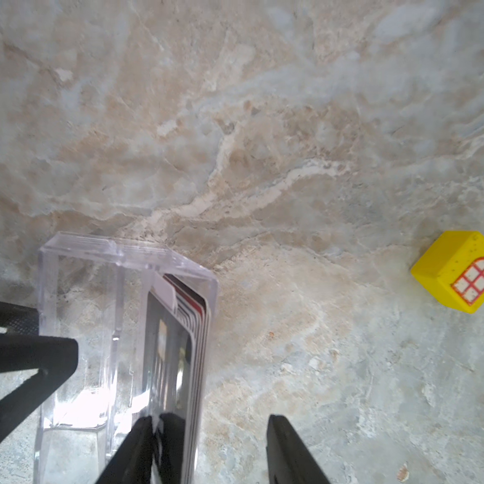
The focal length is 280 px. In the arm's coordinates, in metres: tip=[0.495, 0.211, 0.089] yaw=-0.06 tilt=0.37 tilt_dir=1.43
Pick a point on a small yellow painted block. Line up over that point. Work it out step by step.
Small yellow painted block: pixel (454, 261)
Where the gripper would land: (206, 435)
Gap right in the image ≈ 0.125 m
Gap up in the image ≈ 0.052 m
Image right, in the arm's axes = (cos(yaw), sin(yaw)) = (cos(-0.06), sin(-0.06)) = (0.998, -0.060)
Image up, in the arm's axes = (-sin(yaw), cos(yaw)) = (0.060, 0.998)
Move = gap right × image right + gap up × image up = 0.125 × (0.998, -0.060) + 0.052 × (0.060, 0.998) = (0.128, 0.044) m
Target = tip + move = (0.495, 0.211) + (0.128, 0.044) = (0.623, 0.255) m
Distance to move = √(0.128² + 0.044²) = 0.135 m
Lined up before the move (within 0.02 m)? 0.135 ≥ 0.02, so no
